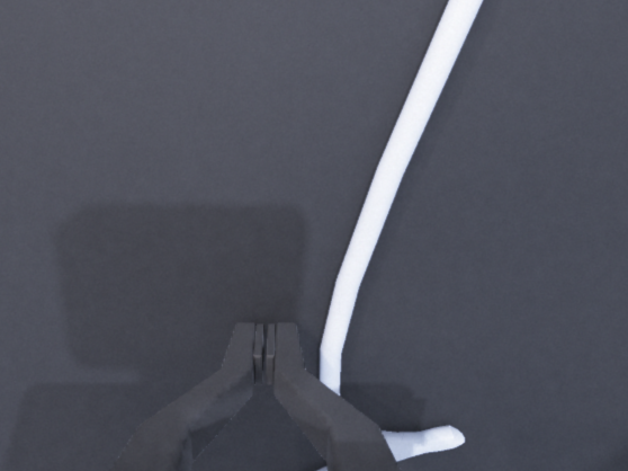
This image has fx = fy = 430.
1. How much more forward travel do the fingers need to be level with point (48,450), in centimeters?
0.7 cm
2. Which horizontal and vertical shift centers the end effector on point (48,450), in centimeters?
8.1 cm to the left / 5.5 cm down
